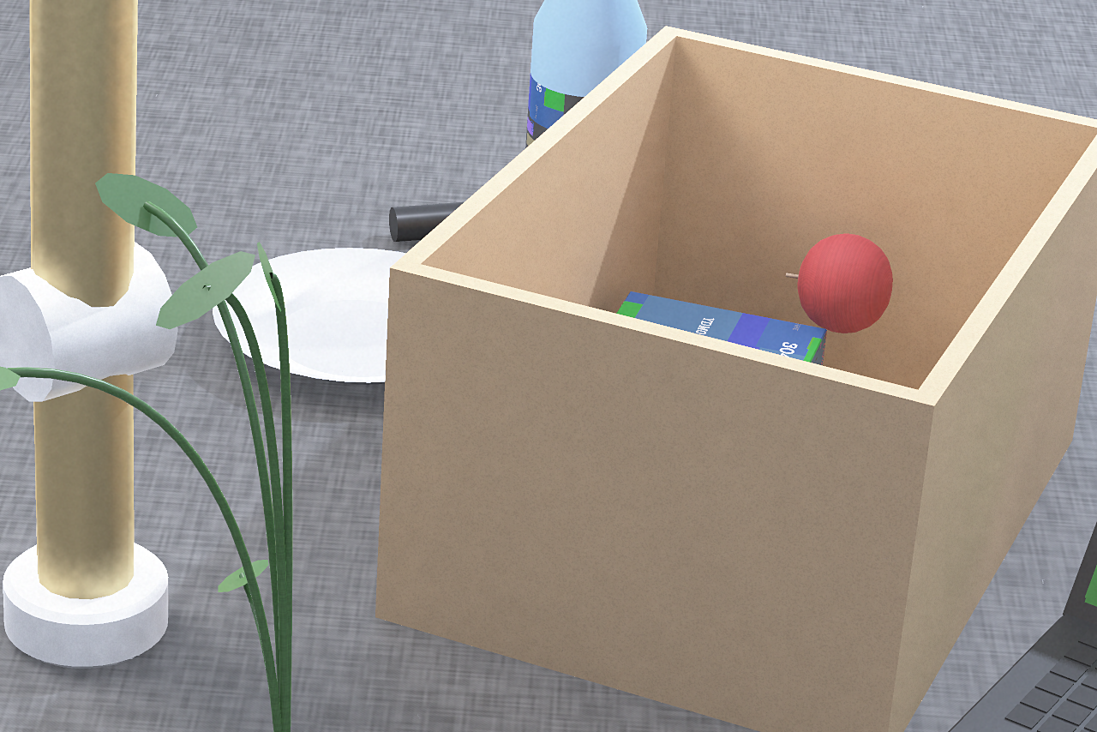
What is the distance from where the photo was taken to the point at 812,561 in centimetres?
152.7

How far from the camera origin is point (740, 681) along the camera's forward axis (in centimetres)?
157.8

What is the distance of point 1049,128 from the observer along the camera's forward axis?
70.69 inches

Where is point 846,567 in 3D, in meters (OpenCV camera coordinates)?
(0.153, 0.104, 1.521)

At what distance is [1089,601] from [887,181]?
1.044 feet

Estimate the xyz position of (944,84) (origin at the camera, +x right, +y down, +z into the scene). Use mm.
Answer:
(322, -229, 2405)

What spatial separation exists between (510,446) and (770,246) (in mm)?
390

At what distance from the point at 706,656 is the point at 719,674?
0.012 meters

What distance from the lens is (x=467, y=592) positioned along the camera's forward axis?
162.7 centimetres

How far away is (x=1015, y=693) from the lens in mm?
1612

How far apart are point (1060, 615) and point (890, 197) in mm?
303

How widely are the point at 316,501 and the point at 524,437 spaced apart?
0.786 ft

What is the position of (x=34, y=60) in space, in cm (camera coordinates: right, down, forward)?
(-25.3, -15.1, 145.5)

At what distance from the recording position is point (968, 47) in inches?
97.64

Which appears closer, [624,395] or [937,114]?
[624,395]

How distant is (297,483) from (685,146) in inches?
13.42

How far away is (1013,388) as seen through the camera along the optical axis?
1.651 metres

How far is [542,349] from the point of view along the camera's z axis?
1.540 meters

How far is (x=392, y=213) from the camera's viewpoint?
207.8cm

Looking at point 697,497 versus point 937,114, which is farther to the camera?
point 937,114

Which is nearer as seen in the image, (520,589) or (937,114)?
(520,589)
